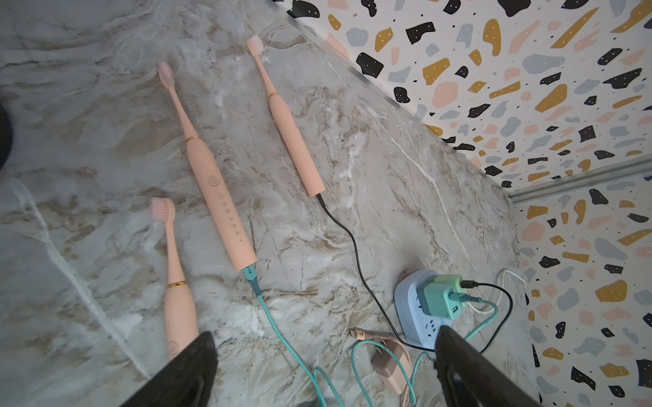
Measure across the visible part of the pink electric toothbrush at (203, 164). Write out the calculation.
Actual size ~ 21.1 cm
Edge pixels: (160, 63), (247, 266)
Apparent size = sqrt((247 - 160)**2 + (266 - 63)**2) = 221 px
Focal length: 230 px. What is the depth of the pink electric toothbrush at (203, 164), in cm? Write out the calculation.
Distance from the camera = focal length * actual size / apparent size = 230 * 21.1 / 221 = 22.0 cm
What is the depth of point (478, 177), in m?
0.624
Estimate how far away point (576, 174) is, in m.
0.641
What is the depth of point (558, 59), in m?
0.400
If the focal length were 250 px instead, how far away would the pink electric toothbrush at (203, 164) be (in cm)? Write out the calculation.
Distance from the camera = focal length * actual size / apparent size = 250 * 21.1 / 221 = 23.9 cm
